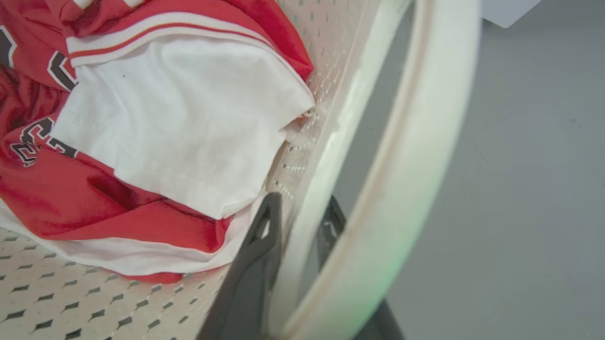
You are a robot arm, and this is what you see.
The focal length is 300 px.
camera to point (x=11, y=101) distance pls
[cm]

I'd estimate 20.0 cm.

what is distance of point (x=119, y=245) to the camera
[cm]

18.1 cm, roughly.

What depth would a depth sensor at the camera report for point (x=9, y=48), in cm?

20.2 cm.

Could you work out the distance between point (x=183, y=148) and point (x=119, y=245), in cm?

~7.4 cm

